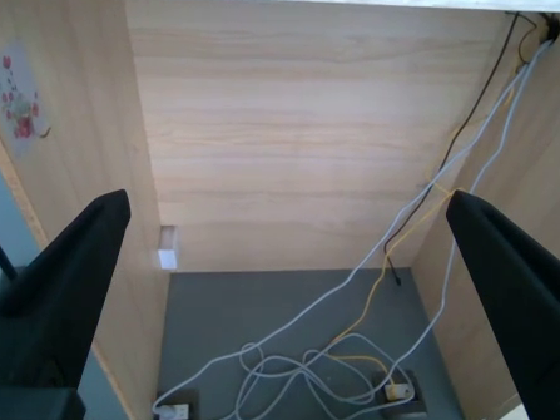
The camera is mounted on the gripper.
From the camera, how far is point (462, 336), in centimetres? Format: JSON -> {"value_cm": 106.4}
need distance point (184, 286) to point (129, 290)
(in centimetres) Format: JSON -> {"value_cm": 46.8}
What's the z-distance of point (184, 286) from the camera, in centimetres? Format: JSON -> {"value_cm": 118.5}
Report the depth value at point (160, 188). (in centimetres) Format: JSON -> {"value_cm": 97.6}
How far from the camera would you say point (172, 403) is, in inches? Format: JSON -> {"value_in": 39.2}
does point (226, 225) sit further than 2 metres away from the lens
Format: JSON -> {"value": false}
